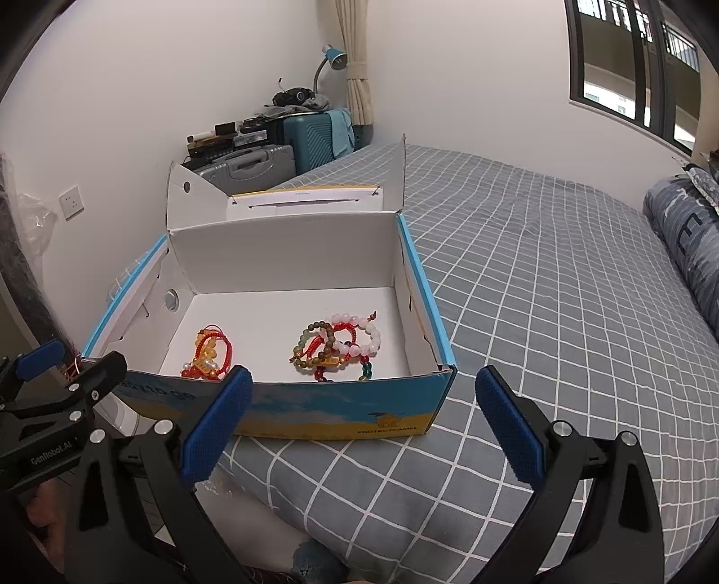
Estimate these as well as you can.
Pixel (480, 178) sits 93.1 centimeters from the camera.
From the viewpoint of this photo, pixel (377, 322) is 35.2 centimeters away.
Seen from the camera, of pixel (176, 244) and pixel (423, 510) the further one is pixel (176, 244).
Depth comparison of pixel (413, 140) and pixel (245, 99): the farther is pixel (413, 140).
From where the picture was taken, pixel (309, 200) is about 54.8 centimeters away.
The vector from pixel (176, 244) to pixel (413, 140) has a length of 123.3 centimeters.
